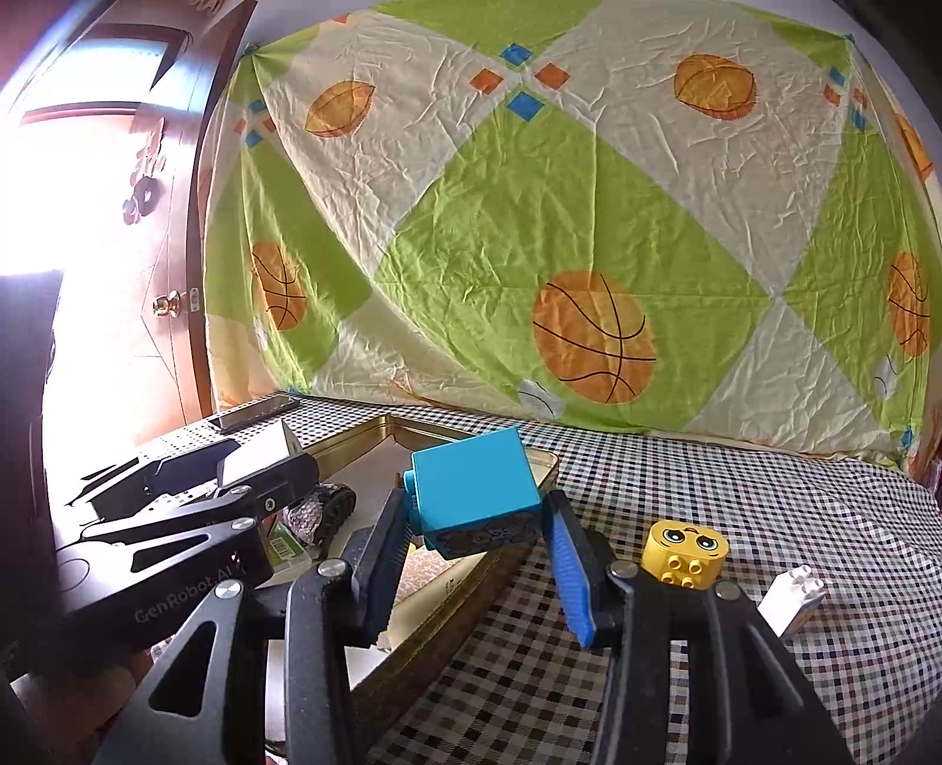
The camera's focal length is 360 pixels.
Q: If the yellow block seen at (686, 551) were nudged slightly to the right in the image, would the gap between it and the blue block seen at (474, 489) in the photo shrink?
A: no
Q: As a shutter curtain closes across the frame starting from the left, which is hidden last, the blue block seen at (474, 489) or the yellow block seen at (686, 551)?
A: the yellow block
